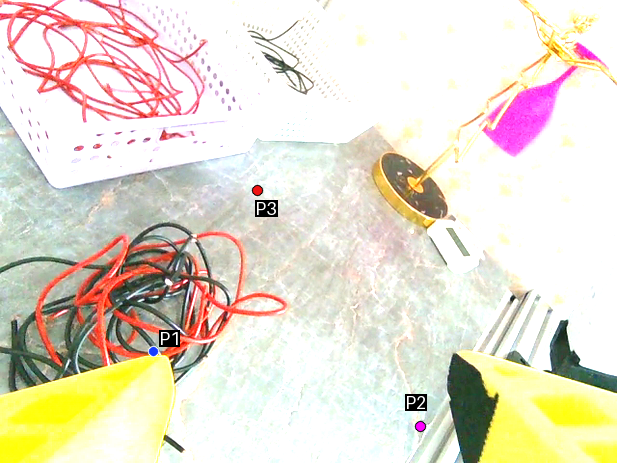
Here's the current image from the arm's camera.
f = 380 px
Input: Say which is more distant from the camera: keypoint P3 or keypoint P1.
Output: keypoint P3
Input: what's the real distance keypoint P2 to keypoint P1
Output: 27.3 cm
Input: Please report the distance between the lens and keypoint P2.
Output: 38.2 cm
